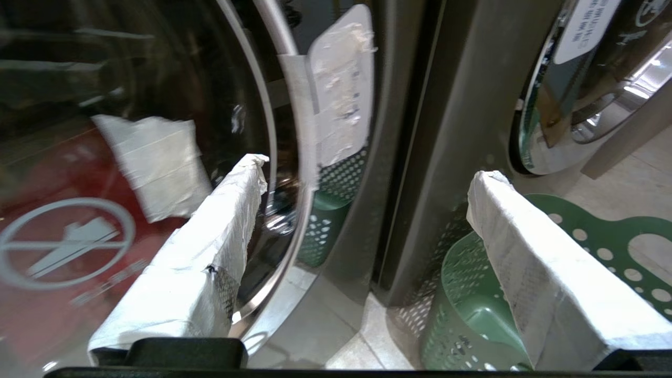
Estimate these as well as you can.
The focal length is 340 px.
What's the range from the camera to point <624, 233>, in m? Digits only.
0.453
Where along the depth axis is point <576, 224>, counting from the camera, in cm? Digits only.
49.3
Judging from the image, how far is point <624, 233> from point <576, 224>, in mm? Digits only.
54
